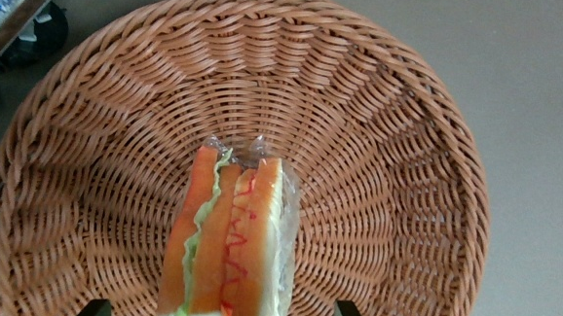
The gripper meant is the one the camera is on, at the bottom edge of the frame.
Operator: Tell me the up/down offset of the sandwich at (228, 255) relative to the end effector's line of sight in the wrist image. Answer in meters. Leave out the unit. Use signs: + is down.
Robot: -0.024
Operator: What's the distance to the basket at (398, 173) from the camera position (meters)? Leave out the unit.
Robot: 0.258
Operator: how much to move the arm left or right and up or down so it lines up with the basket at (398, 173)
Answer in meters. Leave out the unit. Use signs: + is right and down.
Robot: 0.112, -0.045
